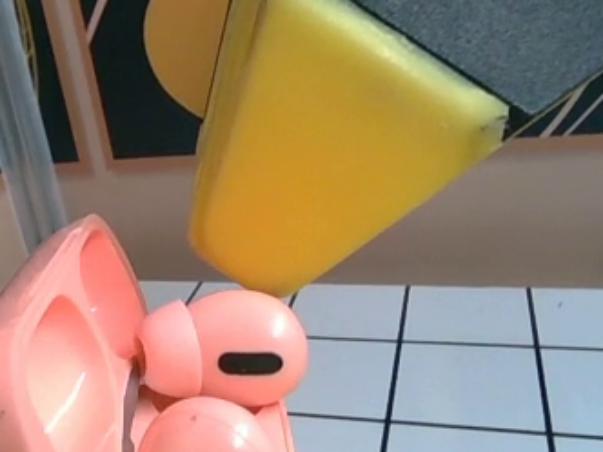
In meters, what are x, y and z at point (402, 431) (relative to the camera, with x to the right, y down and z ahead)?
(0.066, 0.137, 0.491)

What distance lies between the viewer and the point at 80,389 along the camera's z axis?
7.0cm

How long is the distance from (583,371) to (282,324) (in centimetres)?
49.9

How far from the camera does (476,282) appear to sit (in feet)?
2.411

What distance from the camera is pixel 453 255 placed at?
73.0cm

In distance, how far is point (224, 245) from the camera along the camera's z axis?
0.098 m

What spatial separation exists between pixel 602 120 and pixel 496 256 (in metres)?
0.153

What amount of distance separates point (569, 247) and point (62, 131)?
0.527 metres

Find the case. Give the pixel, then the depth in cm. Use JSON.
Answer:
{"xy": [24, 414], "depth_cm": 5.4}

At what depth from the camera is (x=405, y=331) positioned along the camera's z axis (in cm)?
60.1

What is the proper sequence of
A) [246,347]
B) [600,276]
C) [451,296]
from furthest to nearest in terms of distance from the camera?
[600,276]
[451,296]
[246,347]

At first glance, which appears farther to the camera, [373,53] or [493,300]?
[493,300]

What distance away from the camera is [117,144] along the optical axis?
0.761 m

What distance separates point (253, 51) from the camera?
89 millimetres

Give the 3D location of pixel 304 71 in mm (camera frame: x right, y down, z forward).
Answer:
(0, -19, 88)

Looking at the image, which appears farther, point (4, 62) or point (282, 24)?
point (4, 62)

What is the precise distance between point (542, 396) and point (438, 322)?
117 mm

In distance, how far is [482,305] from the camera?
62.8 cm
